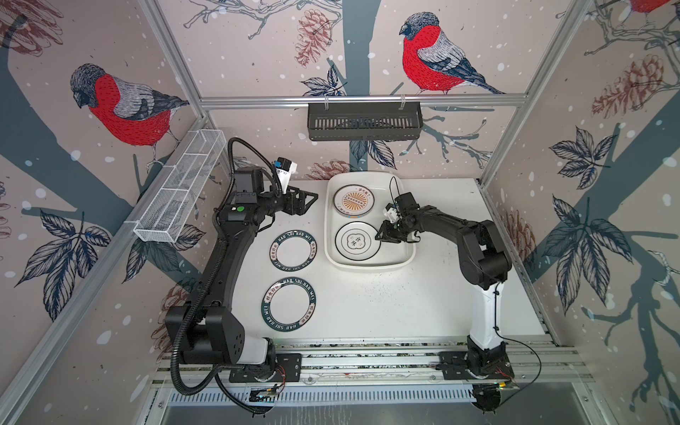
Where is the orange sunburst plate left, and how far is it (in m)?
(350, 200), 1.133 m
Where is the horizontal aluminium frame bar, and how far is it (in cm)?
(318, 99), 93.8 cm
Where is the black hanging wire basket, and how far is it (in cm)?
(326, 121), 95.6 cm
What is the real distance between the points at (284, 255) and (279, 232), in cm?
12.1
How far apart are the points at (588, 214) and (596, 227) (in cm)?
4.2
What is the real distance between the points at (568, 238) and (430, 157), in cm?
58.6
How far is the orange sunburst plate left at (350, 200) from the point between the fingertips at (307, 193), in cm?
37.4
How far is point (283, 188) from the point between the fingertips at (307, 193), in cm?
9.9
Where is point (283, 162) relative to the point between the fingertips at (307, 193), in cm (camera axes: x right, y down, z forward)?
-4.6, -7.5, -11.0
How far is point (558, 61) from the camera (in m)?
0.826
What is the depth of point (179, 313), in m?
0.407
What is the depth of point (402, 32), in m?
0.813
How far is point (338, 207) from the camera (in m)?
1.098
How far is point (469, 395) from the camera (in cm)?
70.8
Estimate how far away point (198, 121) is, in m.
0.958
